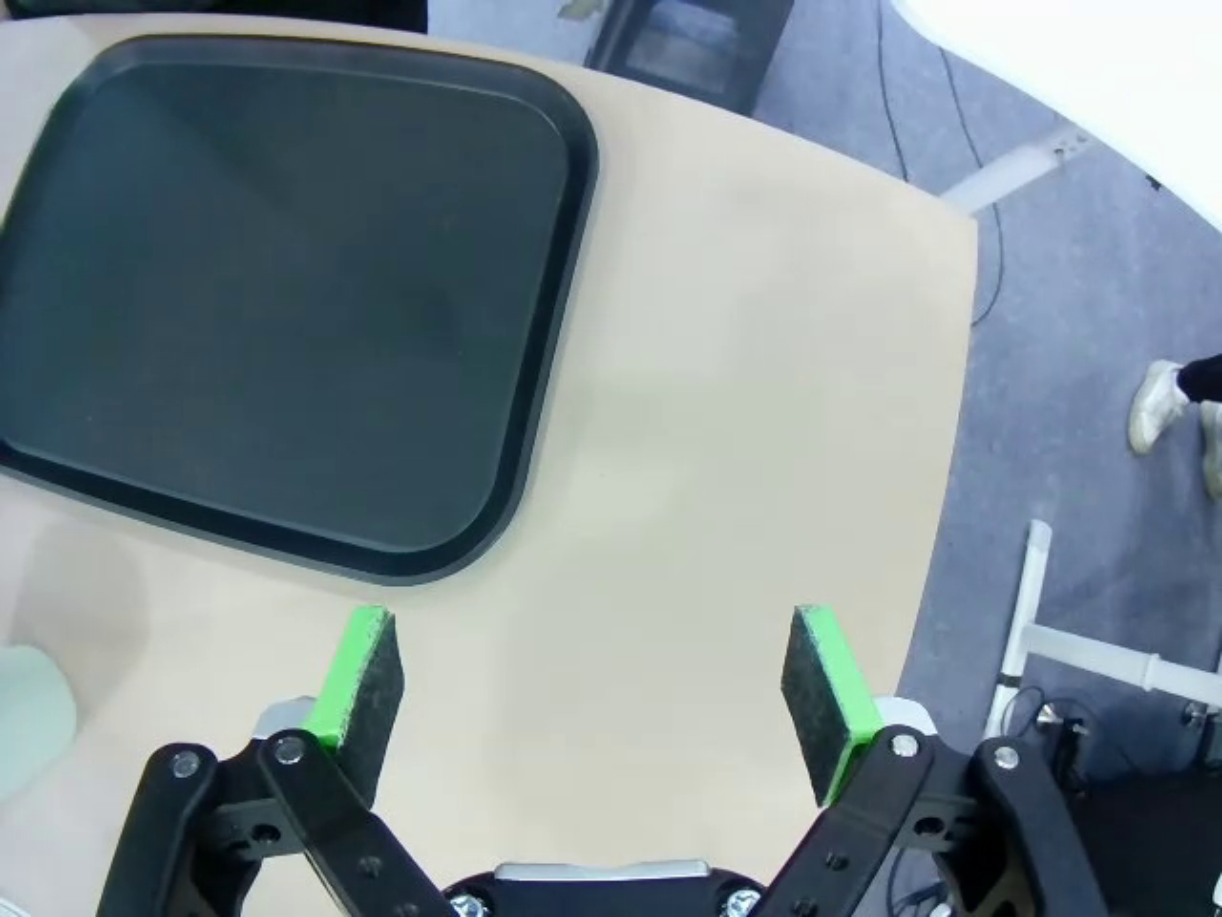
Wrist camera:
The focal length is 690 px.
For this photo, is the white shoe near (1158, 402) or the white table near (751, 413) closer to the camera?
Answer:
The white table
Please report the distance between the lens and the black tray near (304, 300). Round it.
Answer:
31 cm
